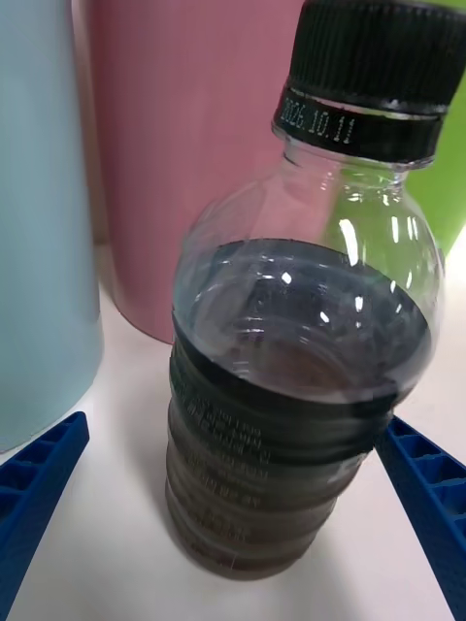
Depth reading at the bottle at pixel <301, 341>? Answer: 3.1 inches.
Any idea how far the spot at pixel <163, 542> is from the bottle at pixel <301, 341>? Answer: 5.2 inches.
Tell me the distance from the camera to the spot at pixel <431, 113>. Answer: 2.6 inches.
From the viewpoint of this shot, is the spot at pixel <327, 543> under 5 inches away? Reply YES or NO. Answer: NO.
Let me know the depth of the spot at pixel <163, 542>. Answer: 6.4 inches.
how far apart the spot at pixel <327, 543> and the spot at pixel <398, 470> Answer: 2.9 inches.
